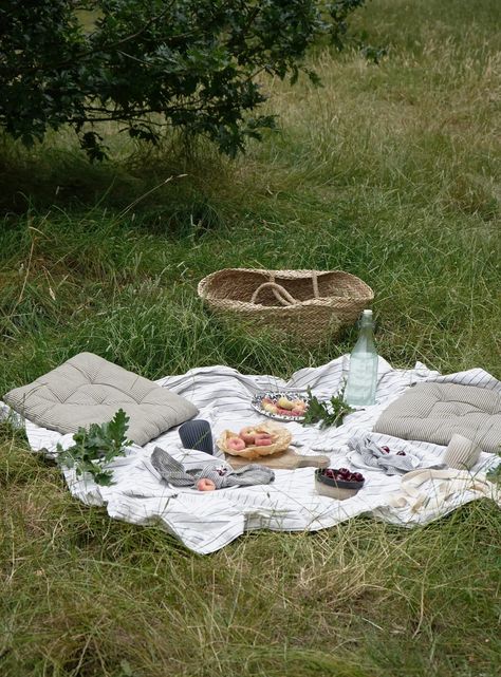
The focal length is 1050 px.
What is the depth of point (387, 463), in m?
3.980
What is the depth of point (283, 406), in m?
4.621
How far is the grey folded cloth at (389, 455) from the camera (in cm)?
395.7
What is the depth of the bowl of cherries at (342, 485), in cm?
370.1
